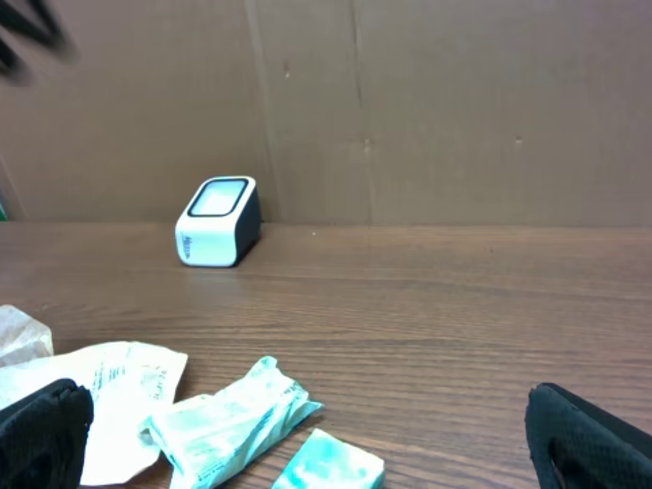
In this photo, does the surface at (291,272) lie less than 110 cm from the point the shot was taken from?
yes
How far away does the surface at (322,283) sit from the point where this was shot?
51.7 cm
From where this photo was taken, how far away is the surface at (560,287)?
45.1 cm
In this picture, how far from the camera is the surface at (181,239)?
58.3 cm
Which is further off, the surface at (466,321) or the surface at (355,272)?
the surface at (355,272)
